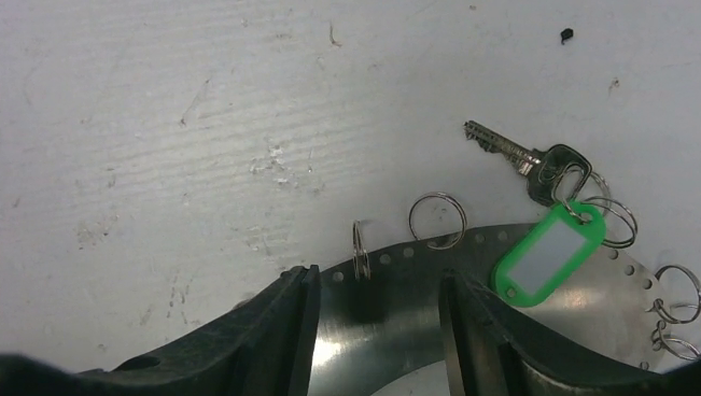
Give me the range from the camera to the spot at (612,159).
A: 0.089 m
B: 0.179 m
B
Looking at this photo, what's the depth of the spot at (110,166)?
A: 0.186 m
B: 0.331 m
A
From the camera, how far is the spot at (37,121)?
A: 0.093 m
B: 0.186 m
B
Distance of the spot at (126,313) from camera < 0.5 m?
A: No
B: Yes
B
